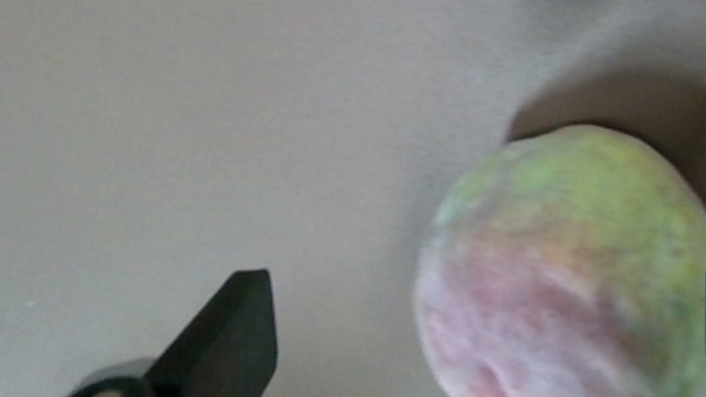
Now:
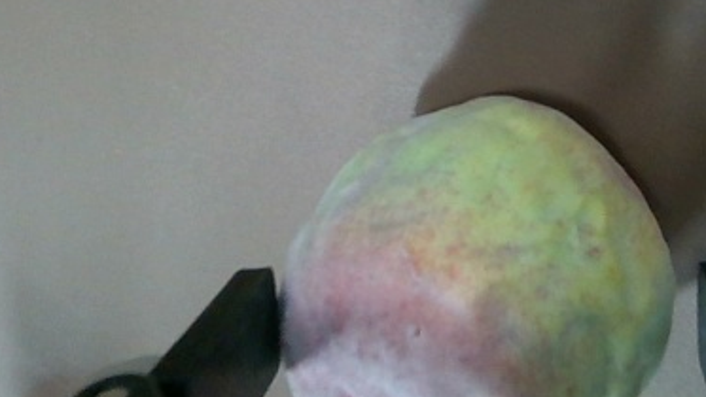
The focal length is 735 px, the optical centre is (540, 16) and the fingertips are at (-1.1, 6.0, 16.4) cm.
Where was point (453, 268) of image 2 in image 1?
[577, 265]
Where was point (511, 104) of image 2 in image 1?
[602, 134]
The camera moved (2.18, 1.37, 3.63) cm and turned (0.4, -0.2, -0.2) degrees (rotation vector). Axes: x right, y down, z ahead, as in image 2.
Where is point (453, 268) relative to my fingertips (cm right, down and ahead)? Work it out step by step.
Match in image 1: (577, 265)
Lens distortion: small
With the camera's turn undone = (577, 265) rotated by (-0.4, 0.2, 0.2) degrees = (579, 271)
Parallax in x = 579 − 453 = 126 px
Pixels from centre = 579 − 540 = 39 px
Depth = (focal length × move right − pixels from centre × move ahead) ÷ parallax = (735 × 2.18 − 39 × 3.63) ÷ 126 = (1602.3 − 141.57) ÷ 126 = 1460.73 ÷ 126 = 11.6 cm
Right of the camera = (x − centre x) × depth ÷ focal length = (453 − 540) × 11.6 ÷ 735 = -1.4 cm
Down from the camera = (y − centre y) × depth ÷ focal length = (268 − 16) × 11.6 ÷ 735 = 4.0 cm
Offset = (right, down, depth) − fingertips = (-1.4, 4.0, 11.6) − (-1.1, 6.0, 16.4) = (-0.3, -2.0, -4.8) cm
Between the fingers? no
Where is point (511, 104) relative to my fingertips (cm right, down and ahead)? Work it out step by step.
Match in image 1: (602, 134)
Lens distortion: small
With the camera's turn undone = (602, 134) rotated by (-0.4, 0.2, 0.2) degrees = (604, 140)
Parallax in x = 604 − 511 = 93 px
Pixels from centre = 604 − 540 = 64 px
Depth = (focal length × move right − pixels from centre × move ahead) ÷ parallax = (735 × 2.18 − 64 × 3.63) ÷ 93 = (1602.3 − 232.32) ÷ 93 = 1369.98 ÷ 93 = 14.7 cm
Right of the camera = (x − centre x) × depth ÷ focal length = (511 − 540) × 14.7 ÷ 735 = -0.6 cm
Down from the camera = (y − centre y) × depth ÷ focal length = (104 − 16) × 14.7 ÷ 735 = 1.8 cm
Offset = (right, down, depth) − fingertips = (-0.6, 1.8, 14.7) − (-1.1, 6.0, 16.4) = (0.5, -4.2, -1.7) cm
Between the fingers? no
